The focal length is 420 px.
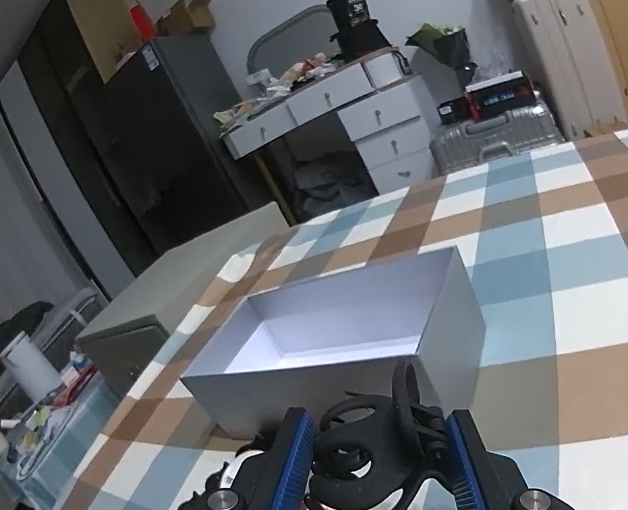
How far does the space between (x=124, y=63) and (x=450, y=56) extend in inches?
68.98

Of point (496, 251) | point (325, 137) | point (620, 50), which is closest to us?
point (496, 251)

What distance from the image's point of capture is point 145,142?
2.237 m

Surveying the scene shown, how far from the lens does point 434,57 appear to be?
5.799 ft

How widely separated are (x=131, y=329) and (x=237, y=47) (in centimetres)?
212.2

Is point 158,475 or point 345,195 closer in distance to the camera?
point 158,475

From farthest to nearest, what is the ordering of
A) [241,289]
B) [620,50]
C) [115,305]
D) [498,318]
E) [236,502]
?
[620,50] → [115,305] → [241,289] → [498,318] → [236,502]

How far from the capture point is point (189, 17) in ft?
6.817

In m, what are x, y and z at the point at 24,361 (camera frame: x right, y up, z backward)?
(-0.942, -0.290, -1.063)

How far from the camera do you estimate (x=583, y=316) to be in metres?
0.214

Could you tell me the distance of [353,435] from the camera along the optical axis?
0.110m

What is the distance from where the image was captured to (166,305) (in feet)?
1.919

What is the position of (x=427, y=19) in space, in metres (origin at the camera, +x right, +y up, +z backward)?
(0.513, 1.206, -1.805)

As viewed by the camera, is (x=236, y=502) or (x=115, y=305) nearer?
(x=236, y=502)

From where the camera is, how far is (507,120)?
1.288m

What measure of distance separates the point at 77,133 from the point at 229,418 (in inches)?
114.37

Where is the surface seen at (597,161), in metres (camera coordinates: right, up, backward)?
(0.319, 0.121, -0.393)

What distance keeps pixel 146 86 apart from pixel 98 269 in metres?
1.650

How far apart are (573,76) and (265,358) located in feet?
5.155

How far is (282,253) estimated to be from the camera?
2.137 ft

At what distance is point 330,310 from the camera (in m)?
0.308

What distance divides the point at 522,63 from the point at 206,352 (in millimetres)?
2080

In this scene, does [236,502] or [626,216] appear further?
[626,216]
